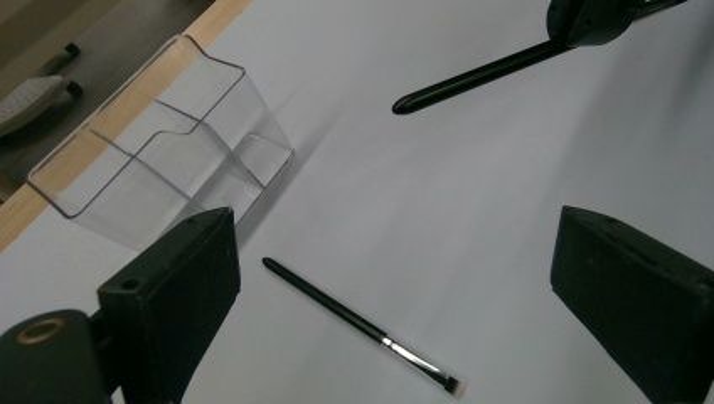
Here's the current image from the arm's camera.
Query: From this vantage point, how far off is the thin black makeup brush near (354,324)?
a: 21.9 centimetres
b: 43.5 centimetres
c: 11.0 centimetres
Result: a
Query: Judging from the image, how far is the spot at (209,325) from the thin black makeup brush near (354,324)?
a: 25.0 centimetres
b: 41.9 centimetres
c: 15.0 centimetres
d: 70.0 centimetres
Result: c
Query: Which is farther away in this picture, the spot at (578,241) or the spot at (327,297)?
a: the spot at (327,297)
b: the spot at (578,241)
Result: a
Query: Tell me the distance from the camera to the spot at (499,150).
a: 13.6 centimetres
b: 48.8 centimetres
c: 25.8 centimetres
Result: c
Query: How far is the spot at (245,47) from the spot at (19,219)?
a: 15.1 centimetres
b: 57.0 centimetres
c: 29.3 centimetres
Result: c
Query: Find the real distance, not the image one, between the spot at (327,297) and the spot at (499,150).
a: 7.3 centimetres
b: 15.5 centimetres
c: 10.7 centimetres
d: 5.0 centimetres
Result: b
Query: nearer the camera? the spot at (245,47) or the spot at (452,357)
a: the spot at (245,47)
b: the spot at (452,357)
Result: b
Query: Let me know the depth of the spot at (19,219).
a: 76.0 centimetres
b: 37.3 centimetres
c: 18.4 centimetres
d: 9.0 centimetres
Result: b
